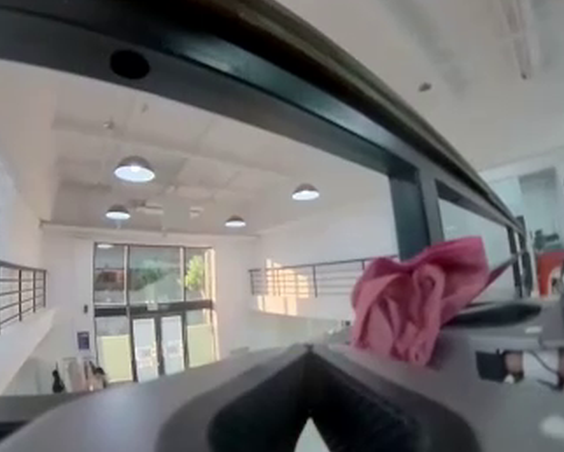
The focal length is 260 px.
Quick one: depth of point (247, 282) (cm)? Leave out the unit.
827.4
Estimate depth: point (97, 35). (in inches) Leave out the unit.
4.3
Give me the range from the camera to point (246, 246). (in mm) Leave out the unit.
8486
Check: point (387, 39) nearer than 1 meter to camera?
No
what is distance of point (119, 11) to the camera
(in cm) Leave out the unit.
10.6
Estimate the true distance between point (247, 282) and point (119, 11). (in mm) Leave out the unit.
8455
